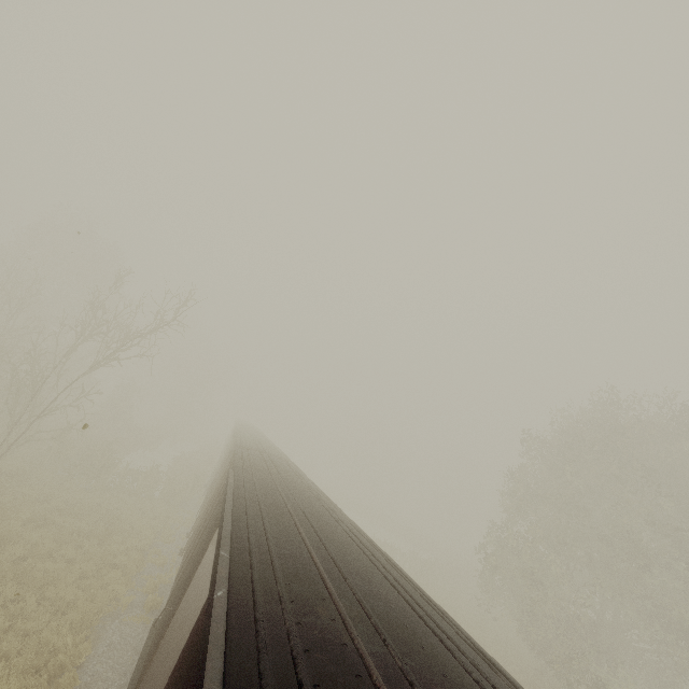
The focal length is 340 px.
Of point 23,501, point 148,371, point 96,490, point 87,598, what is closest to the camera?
point 87,598

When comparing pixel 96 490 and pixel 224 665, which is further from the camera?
pixel 96 490

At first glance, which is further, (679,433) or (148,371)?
(148,371)

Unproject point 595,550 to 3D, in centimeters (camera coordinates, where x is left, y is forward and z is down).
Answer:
(-1416, 1941, 1161)

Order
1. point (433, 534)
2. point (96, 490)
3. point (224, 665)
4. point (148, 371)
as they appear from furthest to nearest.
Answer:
point (433, 534)
point (148, 371)
point (96, 490)
point (224, 665)

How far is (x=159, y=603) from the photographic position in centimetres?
1052

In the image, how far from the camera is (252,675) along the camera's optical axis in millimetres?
2145

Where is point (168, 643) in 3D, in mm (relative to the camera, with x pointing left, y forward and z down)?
(3766, 7371, 6392)

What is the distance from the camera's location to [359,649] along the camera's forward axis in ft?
8.66

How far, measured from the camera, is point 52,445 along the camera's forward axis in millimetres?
20094

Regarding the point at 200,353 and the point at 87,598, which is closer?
the point at 87,598

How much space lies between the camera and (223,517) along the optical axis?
504 centimetres

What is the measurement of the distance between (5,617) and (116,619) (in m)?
2.45

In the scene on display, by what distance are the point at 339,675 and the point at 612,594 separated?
22.1 metres

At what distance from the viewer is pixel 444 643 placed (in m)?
3.36

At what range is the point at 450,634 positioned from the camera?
3.94 m

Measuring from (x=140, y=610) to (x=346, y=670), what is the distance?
11.4 metres

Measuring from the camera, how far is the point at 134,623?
959 cm

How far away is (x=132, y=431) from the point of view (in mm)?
32000

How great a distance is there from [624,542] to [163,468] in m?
32.3

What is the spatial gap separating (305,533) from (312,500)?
3110 millimetres
